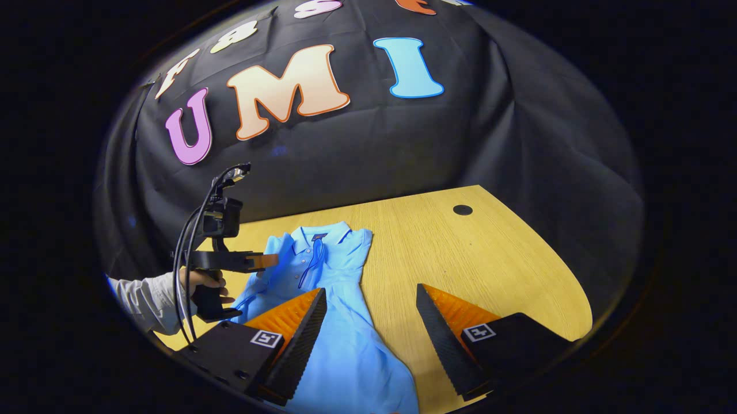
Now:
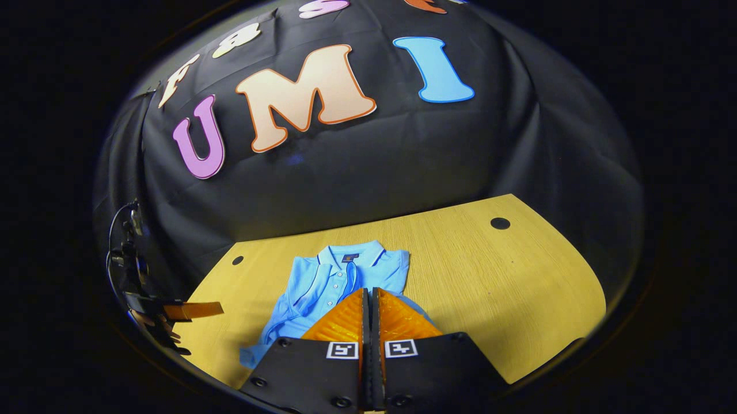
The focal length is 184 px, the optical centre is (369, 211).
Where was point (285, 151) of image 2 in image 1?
[266, 139]
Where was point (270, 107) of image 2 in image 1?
[256, 100]
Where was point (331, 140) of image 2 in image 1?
[308, 130]
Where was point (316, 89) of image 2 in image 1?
[298, 85]
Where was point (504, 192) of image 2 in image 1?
[471, 183]
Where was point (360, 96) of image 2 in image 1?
[336, 92]
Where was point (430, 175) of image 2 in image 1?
[397, 164]
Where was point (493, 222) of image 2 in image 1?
[455, 208]
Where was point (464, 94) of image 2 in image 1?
[434, 90]
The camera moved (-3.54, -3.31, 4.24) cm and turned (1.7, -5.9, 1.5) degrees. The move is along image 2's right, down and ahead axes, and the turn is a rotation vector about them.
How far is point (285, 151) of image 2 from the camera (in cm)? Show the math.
In image 1: (266, 139)
Lens distortion: too large to triangulate
Estimated depth ~ 42.7 cm
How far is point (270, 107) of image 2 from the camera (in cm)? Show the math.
In image 1: (256, 100)
Lens distortion: too large to triangulate
Estimated depth ~ 35.5 cm
